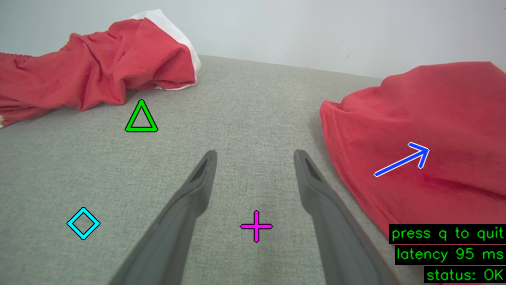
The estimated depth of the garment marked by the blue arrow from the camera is 15.4 cm.
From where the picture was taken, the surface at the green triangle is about 22.2 cm away.
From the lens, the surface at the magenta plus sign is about 15.0 cm away.
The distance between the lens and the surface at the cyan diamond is 14.1 cm.
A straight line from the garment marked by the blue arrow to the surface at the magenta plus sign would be 15.2 cm long.
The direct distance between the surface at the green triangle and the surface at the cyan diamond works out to 12.6 cm.
